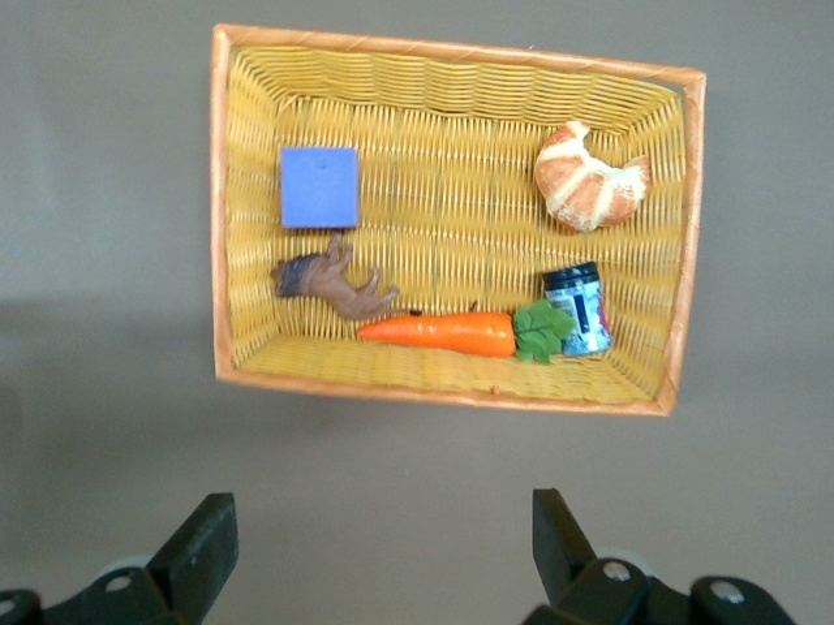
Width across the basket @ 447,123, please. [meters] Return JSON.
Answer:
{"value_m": 0.393}
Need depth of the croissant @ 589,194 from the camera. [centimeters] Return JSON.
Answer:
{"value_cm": 41.9}
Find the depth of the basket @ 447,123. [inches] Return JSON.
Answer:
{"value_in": 18.0}
